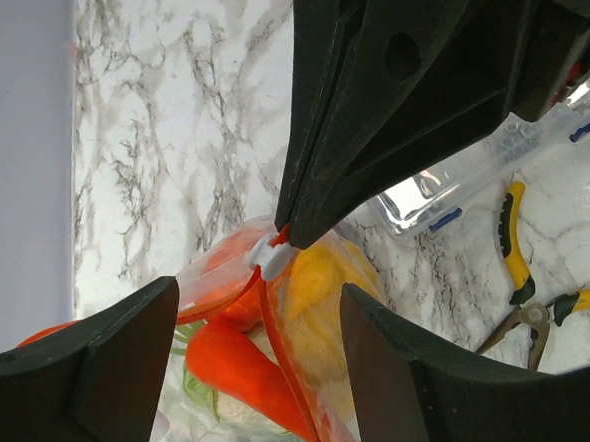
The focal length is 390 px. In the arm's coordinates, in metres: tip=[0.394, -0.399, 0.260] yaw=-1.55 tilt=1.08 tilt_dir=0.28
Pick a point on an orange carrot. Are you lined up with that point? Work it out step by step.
Orange carrot: pixel (224, 359)
Spot straight below the gripper: (255, 294)
Error right in the picture ≈ -0.060 m
Error up in the picture ≈ -0.038 m
Picture right, in the arm's axes = (cos(yaw), sin(yaw)) = (cos(-1.55), sin(-1.55)) = (0.021, -1.000)
Picture up, in the arm's axes = (-sin(yaw), cos(yaw)) = (1.000, 0.021)
Move = error right × picture right + error up × picture up = -0.060 × (0.021, -1.000) + (-0.038) × (1.000, 0.021) = (-0.039, 0.059) m
New position = tip + move = (0.394, -0.399) + (-0.039, 0.059) = (0.355, -0.340) m
Distance to move = √((-0.039)² + 0.059²) = 0.071 m
Lined up (within 0.02 m)? 0.071 ≥ 0.02, so no
